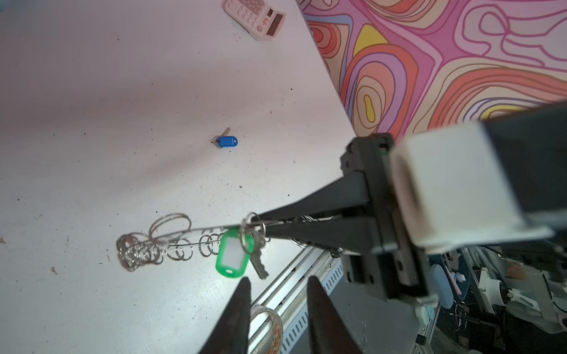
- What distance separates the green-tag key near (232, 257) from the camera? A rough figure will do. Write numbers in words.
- Fourteen centimetres
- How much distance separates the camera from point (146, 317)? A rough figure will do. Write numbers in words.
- Thirty-two centimetres
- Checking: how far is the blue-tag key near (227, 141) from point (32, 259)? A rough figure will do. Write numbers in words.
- Thirty-two centimetres
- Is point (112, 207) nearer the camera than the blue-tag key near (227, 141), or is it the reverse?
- Point (112, 207)
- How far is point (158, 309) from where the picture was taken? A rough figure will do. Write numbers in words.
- Thirty-three centimetres
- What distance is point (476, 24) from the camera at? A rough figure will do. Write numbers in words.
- Fifty centimetres
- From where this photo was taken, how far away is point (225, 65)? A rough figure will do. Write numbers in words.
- Forty-nine centimetres
